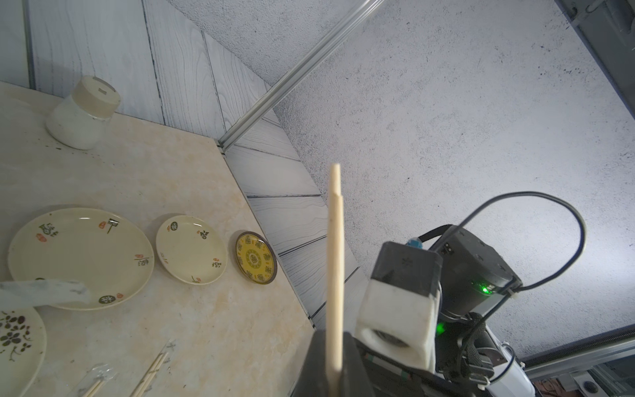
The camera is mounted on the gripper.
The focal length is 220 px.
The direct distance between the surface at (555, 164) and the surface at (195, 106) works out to 93.5 centimetres.
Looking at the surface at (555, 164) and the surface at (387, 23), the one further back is the surface at (387, 23).
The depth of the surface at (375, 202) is 68.2 centimetres.
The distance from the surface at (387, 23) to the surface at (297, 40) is 25.8 centimetres.
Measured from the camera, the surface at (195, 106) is 60.8 centimetres away.
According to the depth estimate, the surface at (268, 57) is 61.5 centimetres from the camera.
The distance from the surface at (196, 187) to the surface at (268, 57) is 38.7 centimetres.
